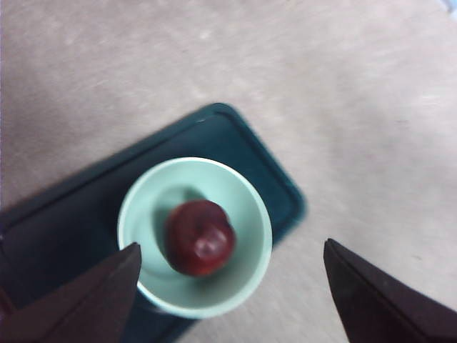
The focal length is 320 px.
Which direction along each gripper axis, and how far, to get the fingertips on the green bowl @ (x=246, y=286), in mm? -> 9 millimetres right, 106 millimetres down and 106 millimetres forward, relative to the hand.
What direction, left or right, puts the gripper in line with the plum? -> Should be left.
Find the left/right offset of the dark tray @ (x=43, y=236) relative to the tips of the gripper. Use mm. -> 156 millimetres left, roughly.
